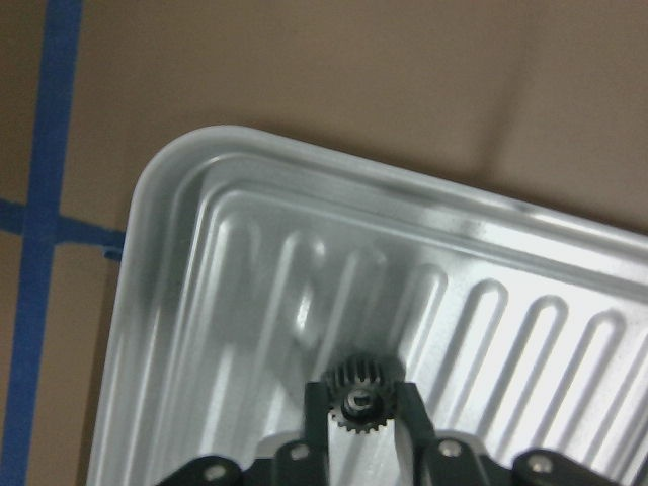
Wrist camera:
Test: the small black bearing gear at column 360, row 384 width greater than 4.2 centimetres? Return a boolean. false
